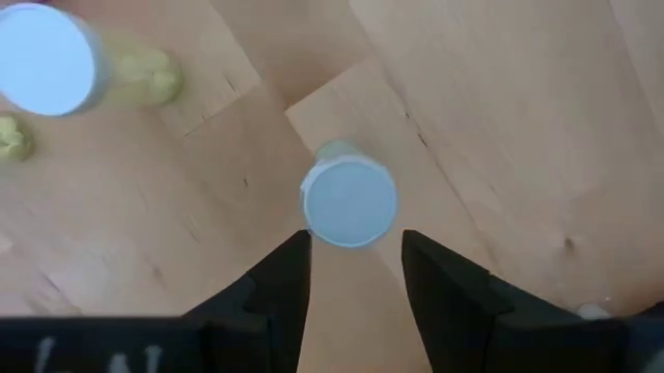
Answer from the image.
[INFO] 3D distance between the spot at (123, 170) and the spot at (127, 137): 0.015 metres
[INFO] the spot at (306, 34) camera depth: 0.138 metres
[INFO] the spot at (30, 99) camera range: 0.082 metres
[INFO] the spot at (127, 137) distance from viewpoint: 0.145 metres
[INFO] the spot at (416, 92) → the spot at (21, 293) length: 0.209 metres
